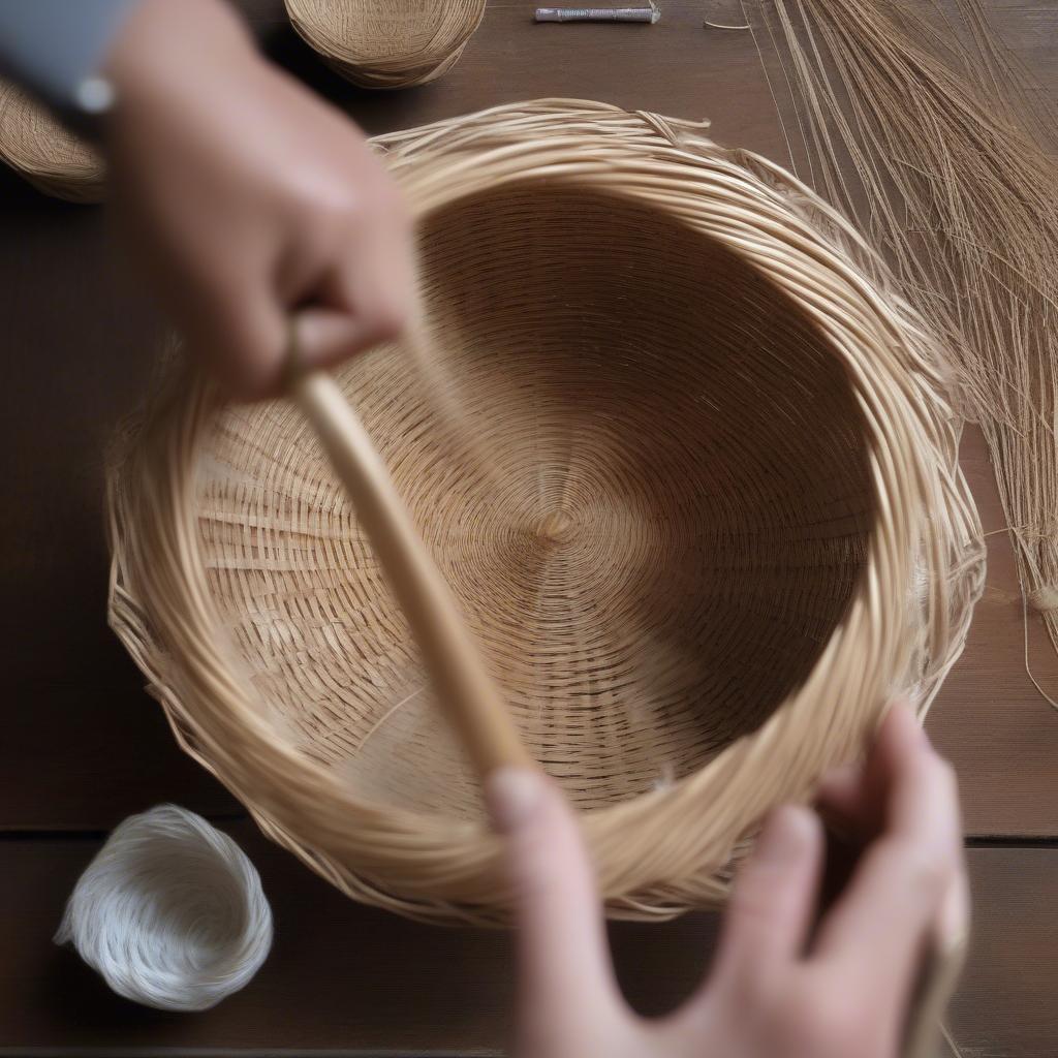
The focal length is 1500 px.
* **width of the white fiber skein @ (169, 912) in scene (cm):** 7
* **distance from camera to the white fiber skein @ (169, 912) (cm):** 52
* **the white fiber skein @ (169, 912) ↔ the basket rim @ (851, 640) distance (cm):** 25
